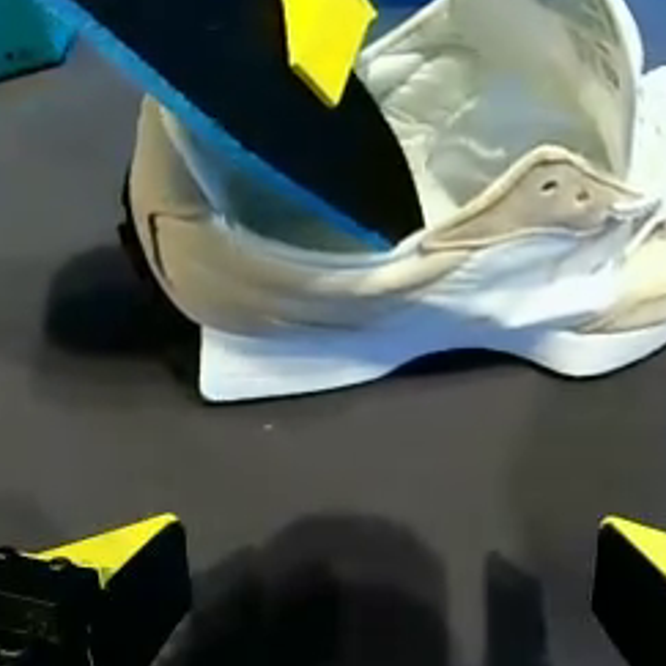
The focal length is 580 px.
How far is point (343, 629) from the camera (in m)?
0.181
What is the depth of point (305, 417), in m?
0.223
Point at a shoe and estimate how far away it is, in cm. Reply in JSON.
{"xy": [598, 217], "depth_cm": 17.8}
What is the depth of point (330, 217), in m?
0.139
